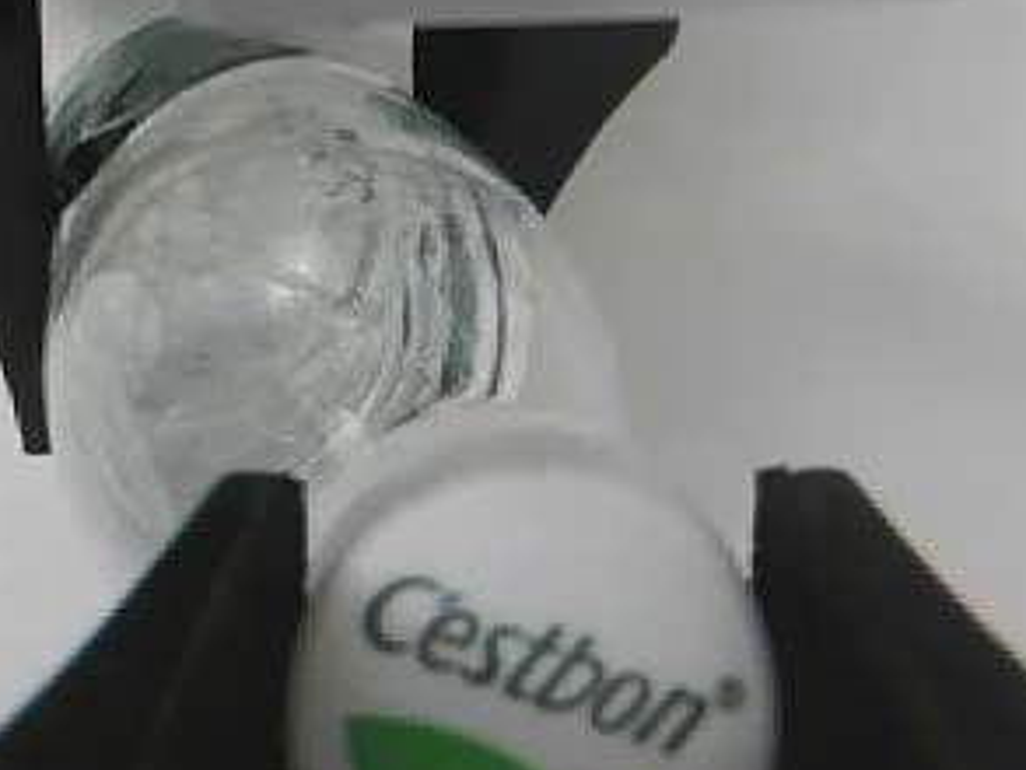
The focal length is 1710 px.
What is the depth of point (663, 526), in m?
0.111
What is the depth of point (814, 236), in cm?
29.9
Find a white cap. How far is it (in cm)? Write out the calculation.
Location: (534, 733)
Opposite edges: (295, 666), (772, 717)
Size in pixels = √((772 − 295)² + (717 − 666)²) = 480 px
Physical size ≈ 3.1 cm
Depth = focal length × physical size / size in pixels = 1710 × 3.1 / 480 = 11.0 cm
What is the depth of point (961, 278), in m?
0.307
